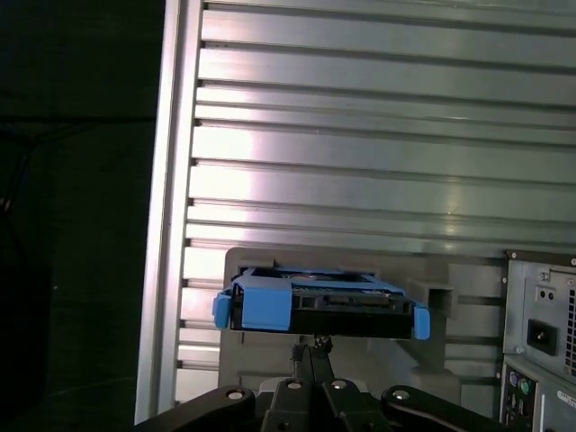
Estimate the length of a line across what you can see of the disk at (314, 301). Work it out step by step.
Real span ≈ 11.2 cm
Edge pixels: (216, 296), (429, 309)
Apparent span = sqrt((429 - 216)^2 + (309 - 296)^2) = 213 px
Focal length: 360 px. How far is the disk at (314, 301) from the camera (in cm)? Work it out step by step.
Distance from the camera = focal length * real span / apparent span = 360 * 11.2 / 213 = 18.9 cm
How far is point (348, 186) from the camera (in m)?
0.350
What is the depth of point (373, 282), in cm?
26.6
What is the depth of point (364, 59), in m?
0.353
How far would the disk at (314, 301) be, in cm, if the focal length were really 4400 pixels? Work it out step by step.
Distance from the camera = focal length * real span / apparent span = 4400 * 11.2 / 213 = 231.4 cm
